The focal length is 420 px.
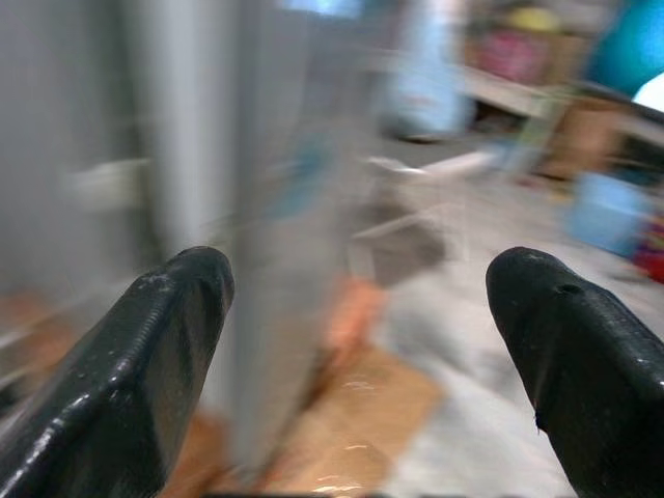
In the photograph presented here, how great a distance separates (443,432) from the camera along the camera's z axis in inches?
37.64

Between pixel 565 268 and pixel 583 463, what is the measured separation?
0.039 meters

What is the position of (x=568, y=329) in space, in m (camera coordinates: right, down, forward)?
(0.040, 0.013, 0.072)

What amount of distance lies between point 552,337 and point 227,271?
0.069 metres

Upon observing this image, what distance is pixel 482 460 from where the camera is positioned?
923mm

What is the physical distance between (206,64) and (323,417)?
31.67 inches

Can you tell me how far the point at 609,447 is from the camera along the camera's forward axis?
6.3 centimetres

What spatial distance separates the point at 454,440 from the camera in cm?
94.5

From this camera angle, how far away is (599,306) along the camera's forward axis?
7.0 centimetres

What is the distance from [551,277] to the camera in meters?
0.082

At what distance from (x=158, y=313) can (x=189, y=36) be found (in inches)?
12.07

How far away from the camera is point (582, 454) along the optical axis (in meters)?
0.070

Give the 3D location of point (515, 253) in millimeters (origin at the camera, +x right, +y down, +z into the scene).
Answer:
(43, 1, 101)

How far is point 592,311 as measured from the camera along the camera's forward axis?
6.9 cm

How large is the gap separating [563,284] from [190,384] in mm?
71

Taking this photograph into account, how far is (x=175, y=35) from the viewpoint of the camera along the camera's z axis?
12.10 inches

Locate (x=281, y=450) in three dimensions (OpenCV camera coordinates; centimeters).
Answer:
(-11.1, 41.8, 88.1)

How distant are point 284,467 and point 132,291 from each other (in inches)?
35.51
